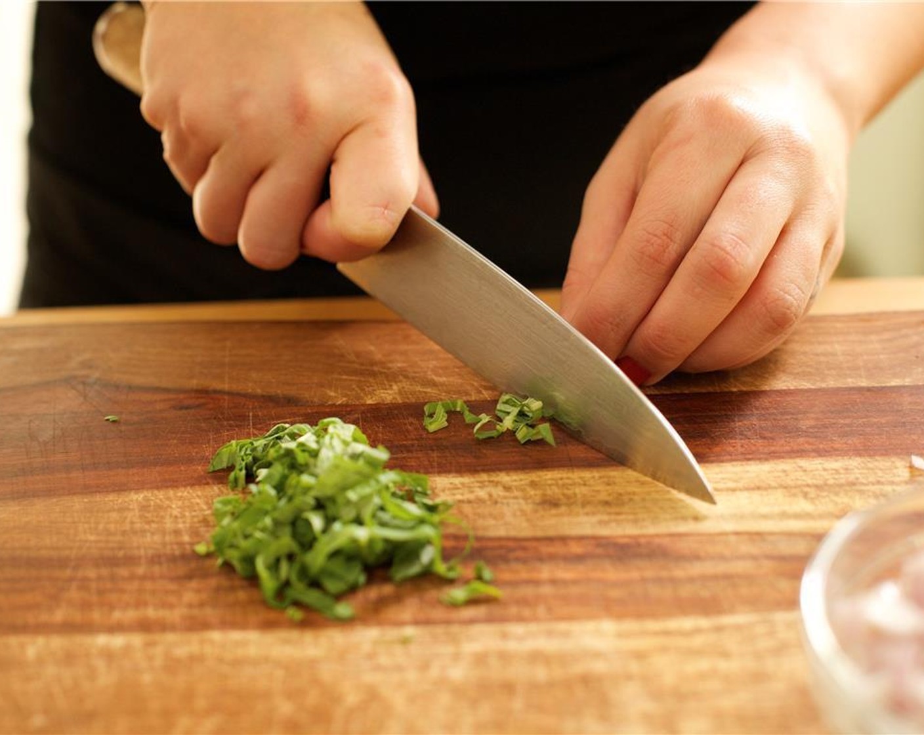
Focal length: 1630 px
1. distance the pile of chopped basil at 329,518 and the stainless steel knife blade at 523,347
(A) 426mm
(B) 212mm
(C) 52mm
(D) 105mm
D
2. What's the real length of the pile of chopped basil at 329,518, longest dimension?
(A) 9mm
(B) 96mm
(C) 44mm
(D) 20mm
B
